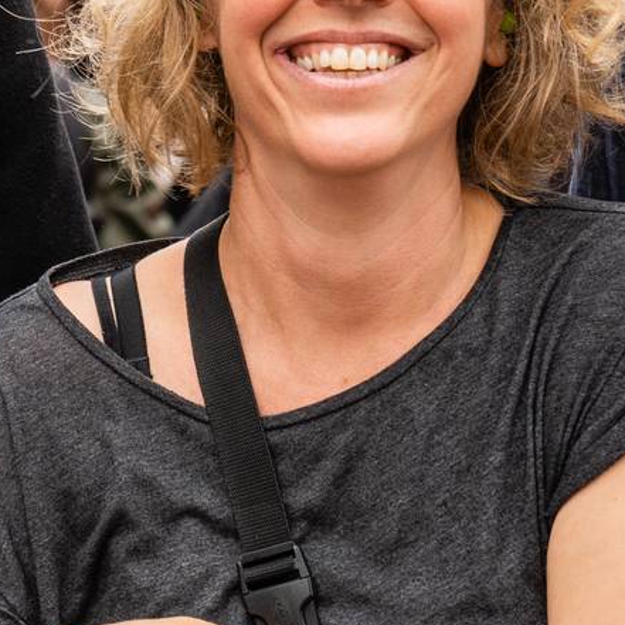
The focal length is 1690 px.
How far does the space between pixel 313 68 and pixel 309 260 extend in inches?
10.0

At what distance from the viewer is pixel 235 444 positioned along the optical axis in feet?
6.71

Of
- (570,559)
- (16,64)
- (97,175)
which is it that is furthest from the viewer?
(97,175)

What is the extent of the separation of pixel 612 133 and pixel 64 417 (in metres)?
0.90

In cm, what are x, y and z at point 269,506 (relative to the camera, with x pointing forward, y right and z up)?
(201, -5, -23)

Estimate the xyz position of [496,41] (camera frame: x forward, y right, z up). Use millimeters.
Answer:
(2310, 252, 370)

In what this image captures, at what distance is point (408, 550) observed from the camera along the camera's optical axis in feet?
6.60

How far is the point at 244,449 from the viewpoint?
2039mm

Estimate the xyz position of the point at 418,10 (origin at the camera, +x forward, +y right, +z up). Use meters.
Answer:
(2.09, 0.13, 0.37)

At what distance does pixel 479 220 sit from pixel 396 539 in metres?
0.46

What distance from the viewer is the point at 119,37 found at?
2444mm

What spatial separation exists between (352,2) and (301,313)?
41 centimetres

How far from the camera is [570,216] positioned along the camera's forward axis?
2161mm

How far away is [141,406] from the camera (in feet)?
6.86

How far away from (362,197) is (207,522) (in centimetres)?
47

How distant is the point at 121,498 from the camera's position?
6.73ft

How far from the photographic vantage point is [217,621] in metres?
1.99

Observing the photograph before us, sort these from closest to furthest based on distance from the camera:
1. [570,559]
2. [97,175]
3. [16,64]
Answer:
[570,559], [16,64], [97,175]

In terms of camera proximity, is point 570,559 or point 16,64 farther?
point 16,64

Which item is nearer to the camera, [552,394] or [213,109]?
[552,394]

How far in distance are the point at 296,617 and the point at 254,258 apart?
19.8 inches

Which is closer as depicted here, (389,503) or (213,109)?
(389,503)

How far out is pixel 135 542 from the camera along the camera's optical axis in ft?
6.74
